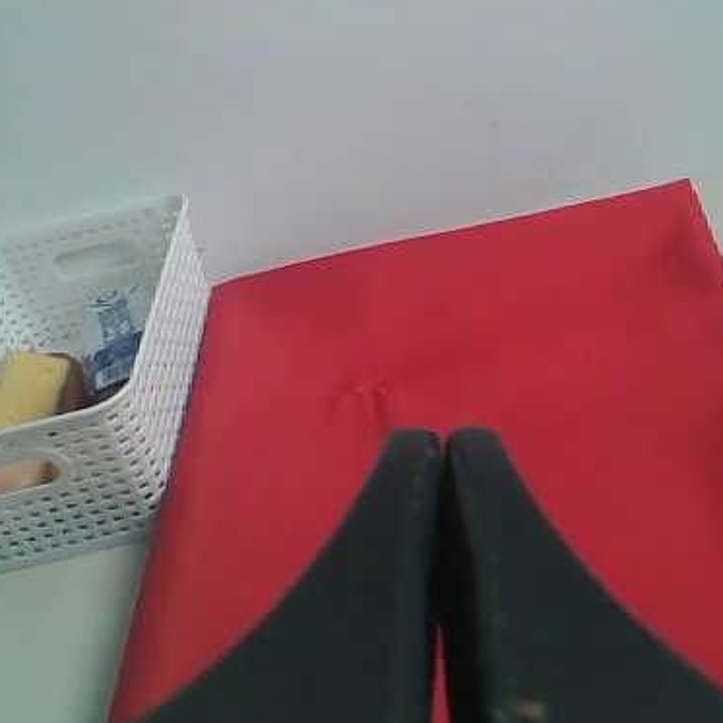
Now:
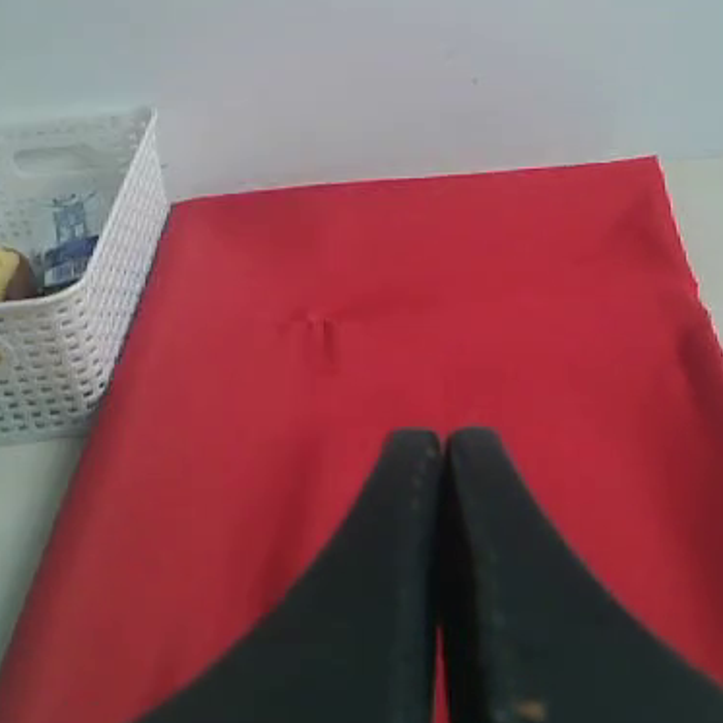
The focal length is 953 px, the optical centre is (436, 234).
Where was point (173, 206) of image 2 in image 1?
[213, 290]
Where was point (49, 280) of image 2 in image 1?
[100, 382]
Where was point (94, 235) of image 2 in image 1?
[138, 331]
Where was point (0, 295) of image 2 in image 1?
[54, 404]
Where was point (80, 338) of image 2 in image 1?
[134, 441]
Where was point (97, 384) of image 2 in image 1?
[157, 485]
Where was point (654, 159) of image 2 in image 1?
[686, 182]
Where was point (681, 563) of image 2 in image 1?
out of view
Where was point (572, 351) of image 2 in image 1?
[627, 393]
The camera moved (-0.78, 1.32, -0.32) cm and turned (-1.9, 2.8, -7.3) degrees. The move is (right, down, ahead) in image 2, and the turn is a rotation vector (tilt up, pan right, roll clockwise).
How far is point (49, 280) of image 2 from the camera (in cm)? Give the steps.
In image 1: (100, 382)
Lens distortion: small
Without the rotation = (100, 382) rotated by (1.9, -2.8, 7.3) degrees = (34, 305)
Disparity in y = 305 - 280 = 25 px
Pixels from centre = 305 - 234 = 71 px
Depth = (focal length * move down - pixels from centre * move ahead) / disparity = (953 * 1.32 - 71 * (-0.32)) / 25 = (1257.96 - (-22.72)) / 25 = 1280.68 / 25 = 51.2 cm
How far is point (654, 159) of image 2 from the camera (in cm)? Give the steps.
In image 1: (686, 182)
Lens distortion: small
Without the rotation = (686, 182) rotated by (1.9, -2.8, 7.3) degrees = (644, 180)
Disparity in y = 180 - 159 = 21 px
Pixels from centre = 180 - 234 = -54 px
Depth = (focal length * move down - pixels from centre * move ahead) / disparity = (953 * 1.32 - (-54) * (-0.32)) / 21 = (1257.96 - 17.28) / 21 = 1240.68 / 21 = 59.1 cm
